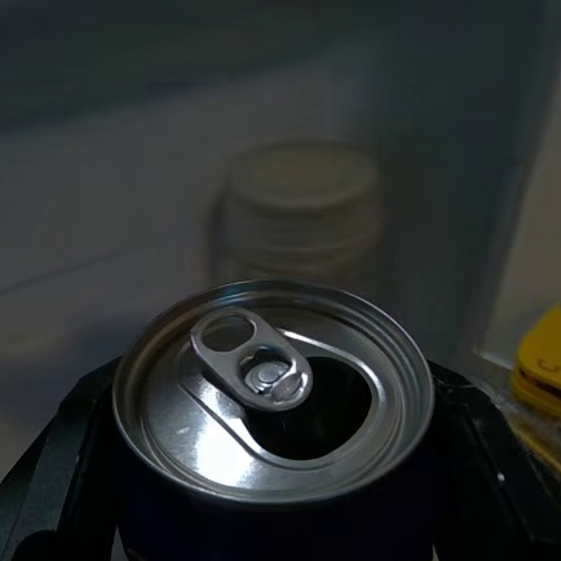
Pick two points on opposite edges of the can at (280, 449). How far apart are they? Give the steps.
Actual size ≈ 4.6 cm
Endpoints: (123, 452), (428, 448)
Size in the image = sqrt((428 - 123)^2 + (452 - 448)^2) = 305 px
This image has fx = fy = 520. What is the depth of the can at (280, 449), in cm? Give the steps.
Distance = focal length * actual size / size in the image = 520 * 4.6 / 305 = 7.8 cm
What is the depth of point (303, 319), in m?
0.09
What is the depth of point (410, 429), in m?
0.07
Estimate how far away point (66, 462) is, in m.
0.07
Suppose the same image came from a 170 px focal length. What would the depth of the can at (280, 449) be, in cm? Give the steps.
Distance = focal length * actual size / size in the image = 170 * 4.6 / 305 = 2.6 cm
